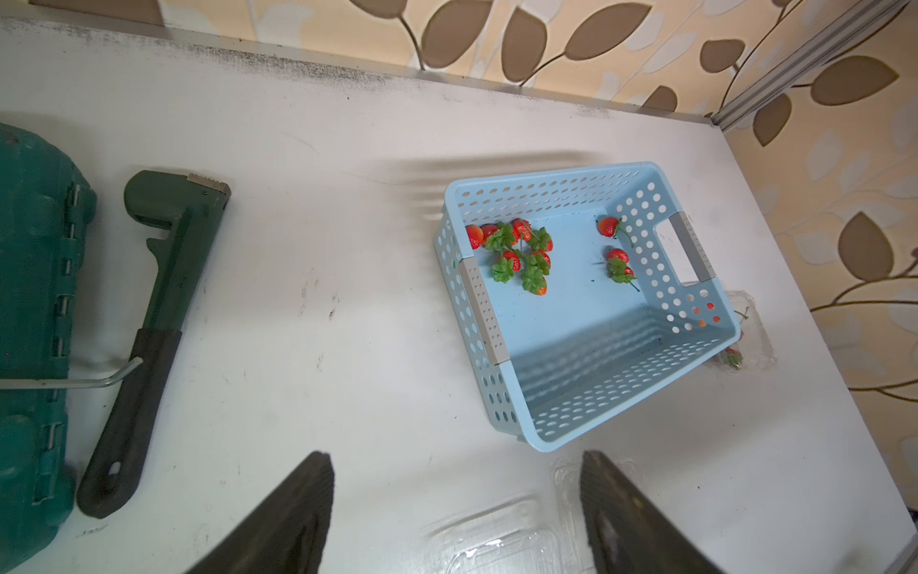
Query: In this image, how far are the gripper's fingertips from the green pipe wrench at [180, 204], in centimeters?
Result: Approximately 28.6 cm
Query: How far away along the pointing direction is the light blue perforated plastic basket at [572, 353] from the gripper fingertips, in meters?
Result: Approximately 0.224 m
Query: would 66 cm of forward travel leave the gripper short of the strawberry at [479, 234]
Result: No
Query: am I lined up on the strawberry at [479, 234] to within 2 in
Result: Yes
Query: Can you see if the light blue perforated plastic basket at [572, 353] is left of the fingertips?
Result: No
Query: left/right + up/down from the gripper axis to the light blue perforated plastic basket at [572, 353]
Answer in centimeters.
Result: 12.8 cm right; 13.8 cm down
